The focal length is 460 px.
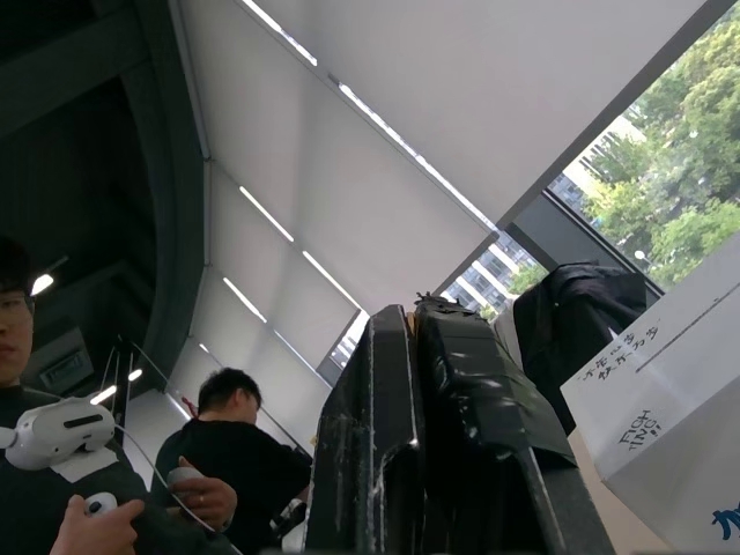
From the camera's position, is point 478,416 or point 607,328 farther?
point 607,328

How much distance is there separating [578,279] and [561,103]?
0.465 meters

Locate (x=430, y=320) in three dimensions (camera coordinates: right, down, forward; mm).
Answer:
(12, 7, 80)

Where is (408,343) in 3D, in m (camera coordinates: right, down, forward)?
(0.008, 0.011, 0.076)

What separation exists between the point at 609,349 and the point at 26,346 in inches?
33.83

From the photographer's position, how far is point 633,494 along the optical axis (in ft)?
0.607

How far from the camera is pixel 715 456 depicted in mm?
172

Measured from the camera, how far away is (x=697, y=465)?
17.5 cm

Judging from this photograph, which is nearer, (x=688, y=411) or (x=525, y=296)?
(x=688, y=411)

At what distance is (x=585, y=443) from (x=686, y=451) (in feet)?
0.139

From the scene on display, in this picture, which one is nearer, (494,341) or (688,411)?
(494,341)

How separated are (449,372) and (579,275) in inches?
35.99

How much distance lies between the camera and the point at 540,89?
3.574ft

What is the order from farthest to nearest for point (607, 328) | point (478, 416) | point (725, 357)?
point (607, 328) → point (725, 357) → point (478, 416)

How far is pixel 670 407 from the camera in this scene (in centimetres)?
17.8

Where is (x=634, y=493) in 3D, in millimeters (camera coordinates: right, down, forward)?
(112, 88, 185)

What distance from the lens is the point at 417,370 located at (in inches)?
2.90

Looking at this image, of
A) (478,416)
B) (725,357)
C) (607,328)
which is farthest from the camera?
(607,328)

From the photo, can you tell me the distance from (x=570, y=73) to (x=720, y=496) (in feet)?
3.495

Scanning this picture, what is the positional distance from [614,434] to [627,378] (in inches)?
1.45

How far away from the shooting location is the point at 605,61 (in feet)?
3.167

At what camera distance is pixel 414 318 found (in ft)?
0.293

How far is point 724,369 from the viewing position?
168 mm
